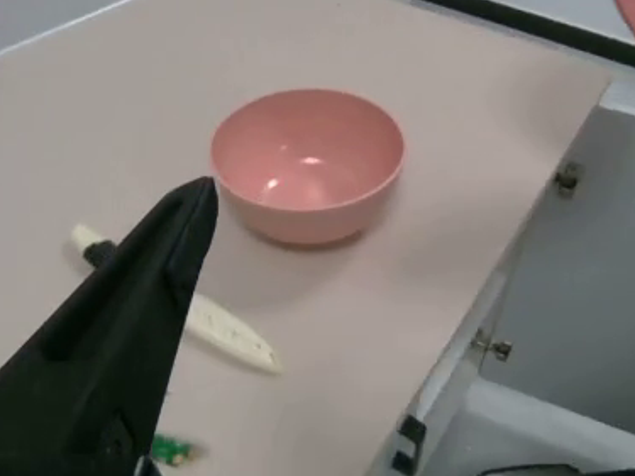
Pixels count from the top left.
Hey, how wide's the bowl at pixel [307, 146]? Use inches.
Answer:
5.5 inches
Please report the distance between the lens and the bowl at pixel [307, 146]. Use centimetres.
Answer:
47.7 centimetres
